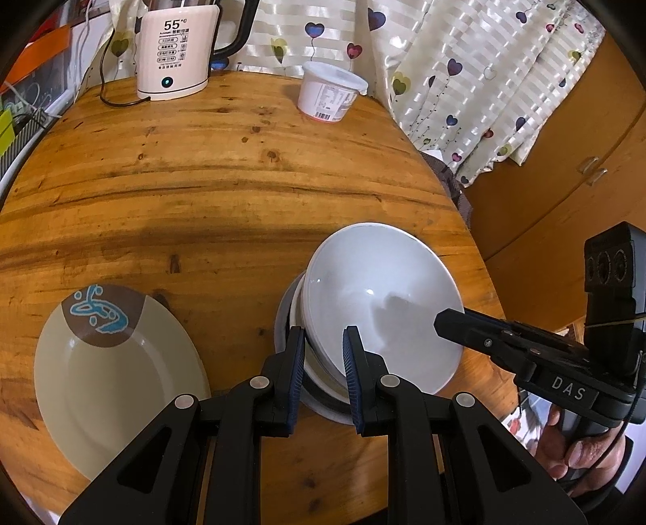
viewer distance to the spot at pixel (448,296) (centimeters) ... 16.1
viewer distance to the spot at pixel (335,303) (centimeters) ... 16.1
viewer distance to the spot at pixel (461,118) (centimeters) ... 68.3
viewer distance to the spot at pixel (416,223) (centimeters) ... 32.5
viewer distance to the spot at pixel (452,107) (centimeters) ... 65.6
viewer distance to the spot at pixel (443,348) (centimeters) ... 14.8
